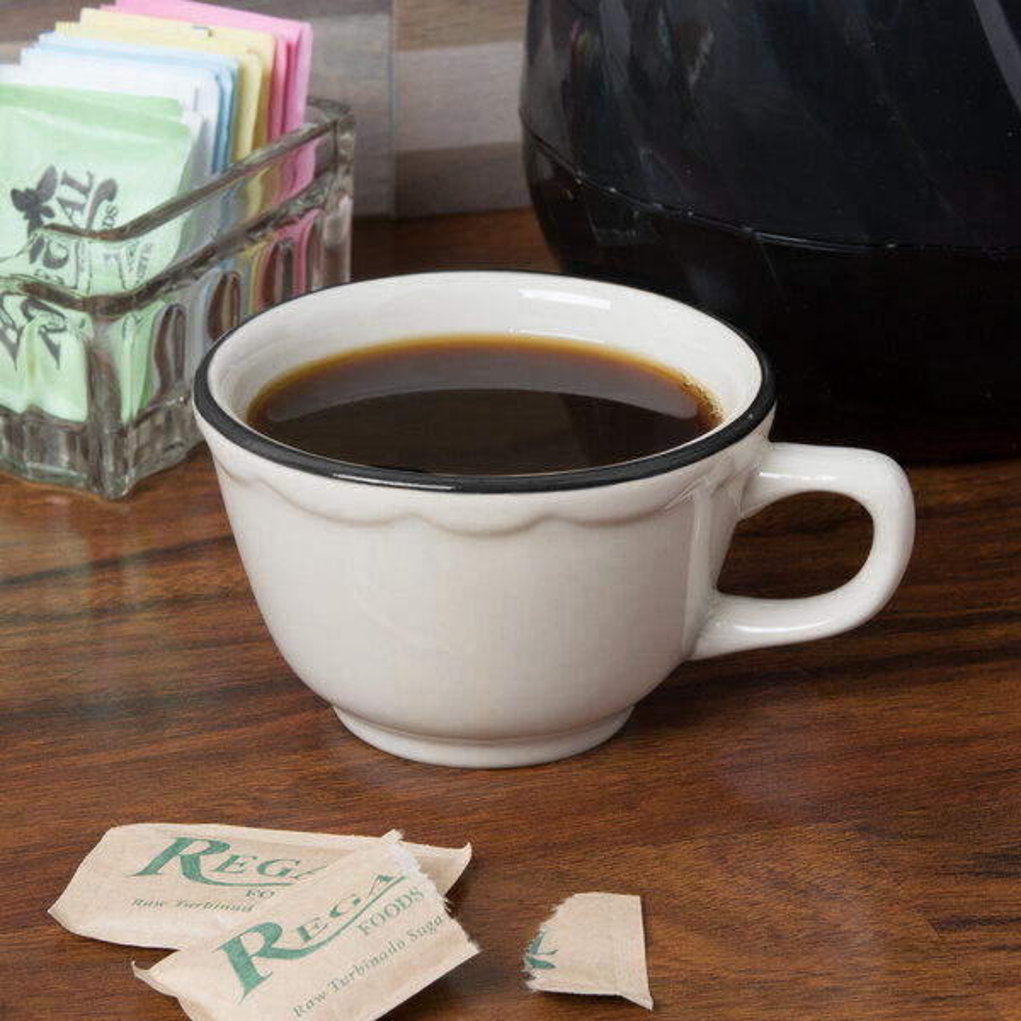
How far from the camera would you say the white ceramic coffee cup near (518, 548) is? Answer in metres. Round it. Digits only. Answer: 0.41
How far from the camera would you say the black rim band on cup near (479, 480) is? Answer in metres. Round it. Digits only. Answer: 0.40
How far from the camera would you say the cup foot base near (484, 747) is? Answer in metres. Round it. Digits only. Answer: 0.44
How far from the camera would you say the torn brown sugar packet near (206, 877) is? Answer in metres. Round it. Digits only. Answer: 0.40
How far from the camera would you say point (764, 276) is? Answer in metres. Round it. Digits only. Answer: 0.50
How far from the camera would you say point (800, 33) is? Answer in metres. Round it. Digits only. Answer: 0.47
